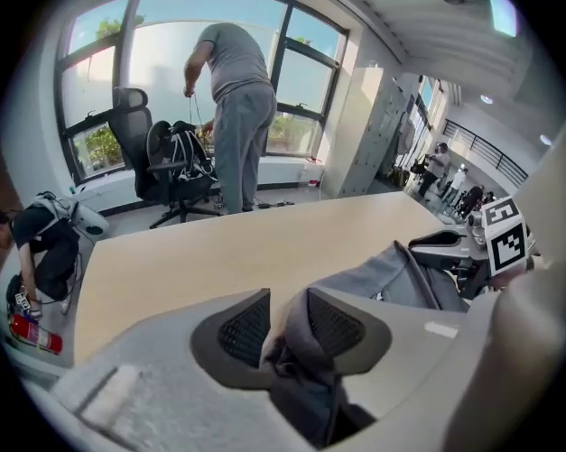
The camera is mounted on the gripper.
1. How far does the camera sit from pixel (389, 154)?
2.028 metres
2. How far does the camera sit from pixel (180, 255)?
0.140 metres
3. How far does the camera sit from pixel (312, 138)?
1.898 metres
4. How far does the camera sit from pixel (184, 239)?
0.158 metres
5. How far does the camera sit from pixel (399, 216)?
0.330 metres
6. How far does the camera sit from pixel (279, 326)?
0.117 metres
